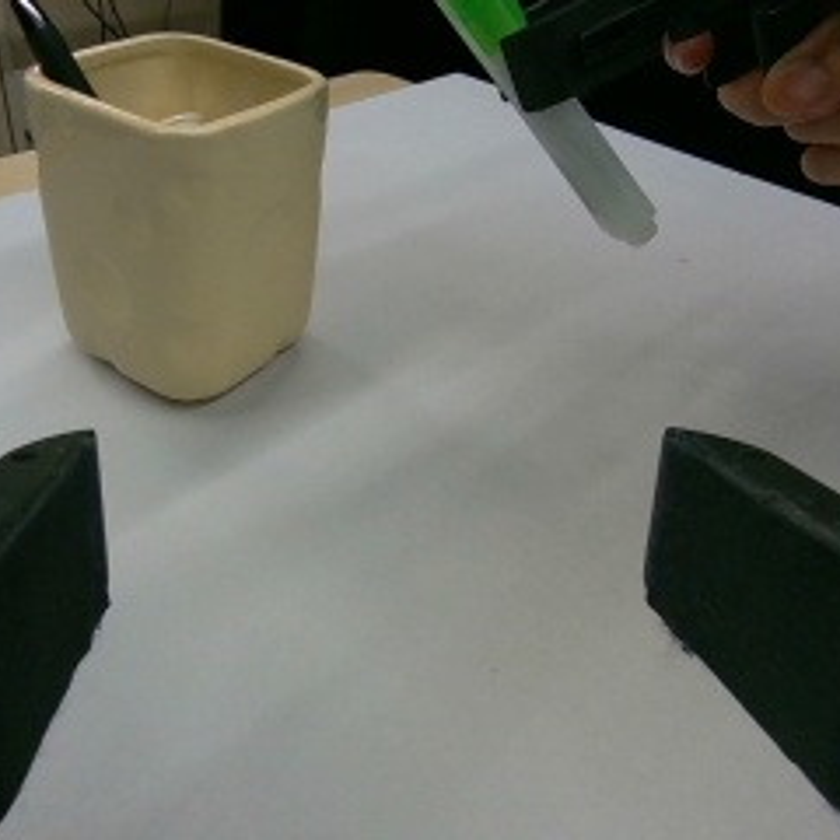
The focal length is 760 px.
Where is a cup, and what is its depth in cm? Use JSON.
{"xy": [180, 159], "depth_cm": 23.9}
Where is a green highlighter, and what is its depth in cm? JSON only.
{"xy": [589, 169], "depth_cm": 24.3}
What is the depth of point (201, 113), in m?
0.31
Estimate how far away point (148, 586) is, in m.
0.24
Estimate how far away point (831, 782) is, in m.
0.07
